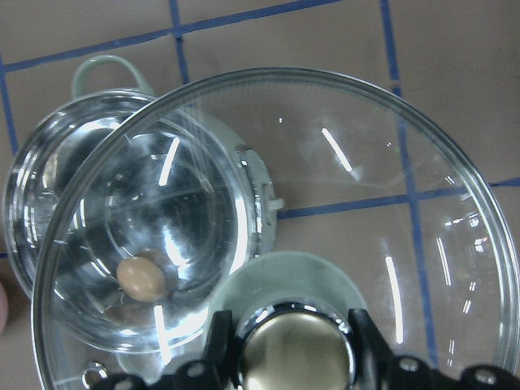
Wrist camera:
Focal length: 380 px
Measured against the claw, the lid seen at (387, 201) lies right.
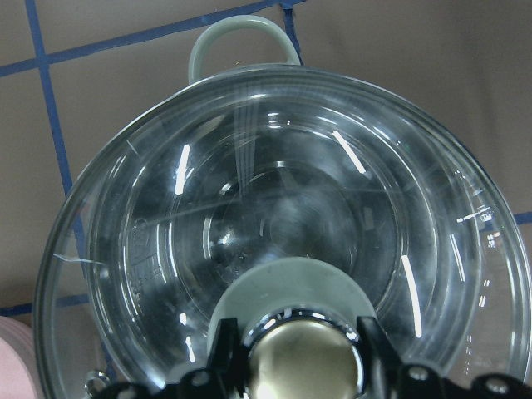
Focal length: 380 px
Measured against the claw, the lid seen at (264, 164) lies left.
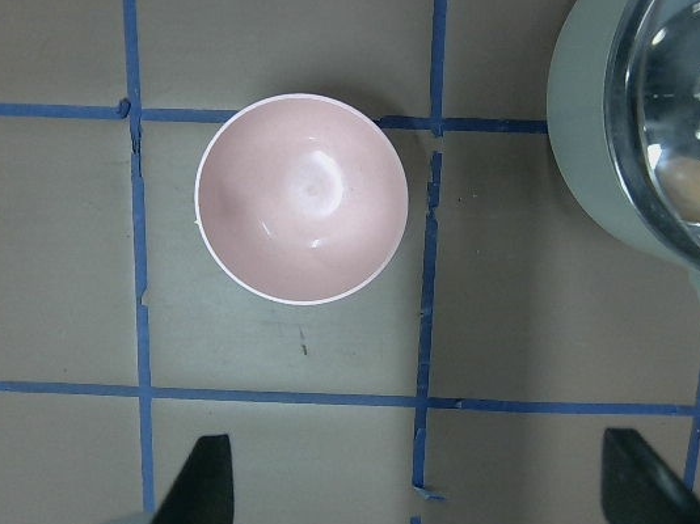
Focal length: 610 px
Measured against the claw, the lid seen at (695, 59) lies right.
